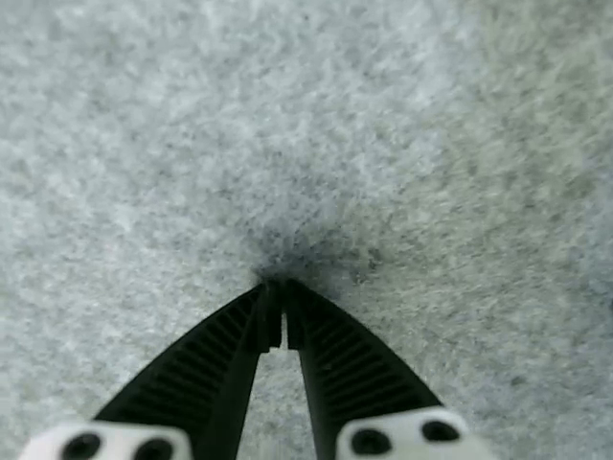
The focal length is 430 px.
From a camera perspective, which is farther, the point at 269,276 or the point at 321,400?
the point at 269,276

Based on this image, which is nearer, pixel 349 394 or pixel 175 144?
pixel 349 394

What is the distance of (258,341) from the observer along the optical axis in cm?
11.7

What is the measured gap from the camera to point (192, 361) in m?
0.10

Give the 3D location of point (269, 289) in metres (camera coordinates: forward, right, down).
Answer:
(0.131, -0.008, 0.020)

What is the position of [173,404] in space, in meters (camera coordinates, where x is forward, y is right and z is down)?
(0.085, -0.024, 0.035)

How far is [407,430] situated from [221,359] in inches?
1.70

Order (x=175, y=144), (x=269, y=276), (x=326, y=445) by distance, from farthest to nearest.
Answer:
1. (x=269, y=276)
2. (x=175, y=144)
3. (x=326, y=445)

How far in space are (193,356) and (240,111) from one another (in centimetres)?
6.6

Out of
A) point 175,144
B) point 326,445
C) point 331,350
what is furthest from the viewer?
point 175,144

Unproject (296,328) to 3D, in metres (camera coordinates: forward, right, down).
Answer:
(0.116, 0.000, 0.028)

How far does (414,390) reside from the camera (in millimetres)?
87

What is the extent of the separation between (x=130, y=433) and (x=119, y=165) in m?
0.08

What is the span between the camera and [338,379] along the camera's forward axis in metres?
0.09

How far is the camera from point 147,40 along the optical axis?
0.373 ft

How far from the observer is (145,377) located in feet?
0.30

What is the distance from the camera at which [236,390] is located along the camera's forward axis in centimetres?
10.2

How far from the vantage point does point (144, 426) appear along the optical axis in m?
0.08

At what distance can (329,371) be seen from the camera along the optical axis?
0.09 metres

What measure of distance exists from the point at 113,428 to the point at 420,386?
2.30 inches

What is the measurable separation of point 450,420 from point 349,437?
19 mm

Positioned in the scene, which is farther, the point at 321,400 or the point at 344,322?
the point at 344,322

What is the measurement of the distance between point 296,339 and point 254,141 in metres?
0.06
